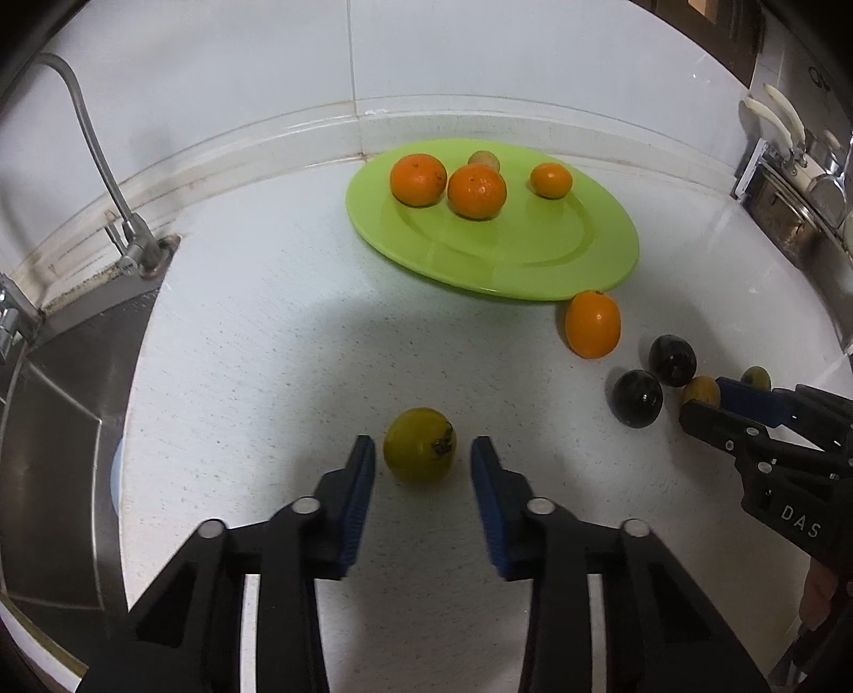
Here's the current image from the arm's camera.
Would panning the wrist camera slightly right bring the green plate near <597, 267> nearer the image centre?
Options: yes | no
yes
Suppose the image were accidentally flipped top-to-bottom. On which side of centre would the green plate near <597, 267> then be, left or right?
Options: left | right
right
